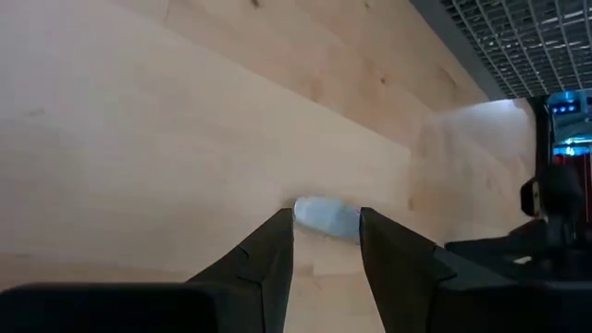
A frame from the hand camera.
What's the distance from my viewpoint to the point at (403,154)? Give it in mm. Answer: Close to 228 millimeters.
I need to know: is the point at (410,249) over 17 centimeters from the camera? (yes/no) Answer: no
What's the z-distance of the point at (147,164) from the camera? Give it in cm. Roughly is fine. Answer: Around 10 centimeters.
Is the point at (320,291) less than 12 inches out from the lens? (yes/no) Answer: yes
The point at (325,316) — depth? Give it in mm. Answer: Looks like 165 millimeters.
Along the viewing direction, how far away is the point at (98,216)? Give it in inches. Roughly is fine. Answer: The camera is 4 inches from the point at (98,216).
